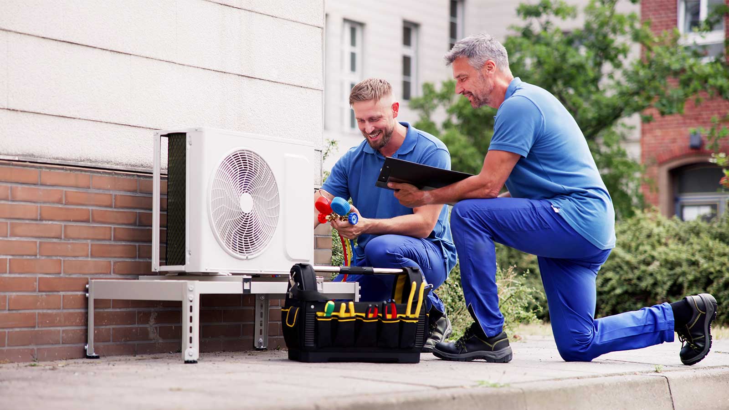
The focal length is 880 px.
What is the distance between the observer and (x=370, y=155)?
5.03 metres

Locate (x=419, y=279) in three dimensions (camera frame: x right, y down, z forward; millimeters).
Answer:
(263, 352, 4188)

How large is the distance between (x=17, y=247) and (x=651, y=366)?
9.89 ft

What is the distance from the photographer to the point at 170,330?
14.9 feet

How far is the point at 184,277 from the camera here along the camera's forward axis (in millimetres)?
4207

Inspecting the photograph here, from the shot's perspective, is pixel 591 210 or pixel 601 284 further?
pixel 601 284

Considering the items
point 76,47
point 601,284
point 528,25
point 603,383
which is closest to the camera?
point 603,383

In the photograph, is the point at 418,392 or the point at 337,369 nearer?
the point at 418,392

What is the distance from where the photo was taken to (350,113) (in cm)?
1712

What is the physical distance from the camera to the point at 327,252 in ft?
17.6

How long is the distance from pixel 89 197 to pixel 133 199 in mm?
244

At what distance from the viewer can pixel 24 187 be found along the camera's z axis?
3.98 meters

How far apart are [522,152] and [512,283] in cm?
471

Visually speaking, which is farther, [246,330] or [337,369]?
[246,330]

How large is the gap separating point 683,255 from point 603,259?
17.6 ft

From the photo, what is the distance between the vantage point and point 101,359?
4102 millimetres

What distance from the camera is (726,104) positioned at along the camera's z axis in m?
16.3

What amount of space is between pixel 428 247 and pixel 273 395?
214 centimetres

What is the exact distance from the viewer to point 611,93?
16656 millimetres

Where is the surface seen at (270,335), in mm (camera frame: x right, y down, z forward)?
(-530, 739, 4984)

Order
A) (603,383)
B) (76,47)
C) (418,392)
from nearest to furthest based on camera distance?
(418,392), (603,383), (76,47)

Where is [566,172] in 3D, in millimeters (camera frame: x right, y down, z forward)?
(995, -159, 4348)

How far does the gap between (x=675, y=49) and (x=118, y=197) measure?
11.9 m
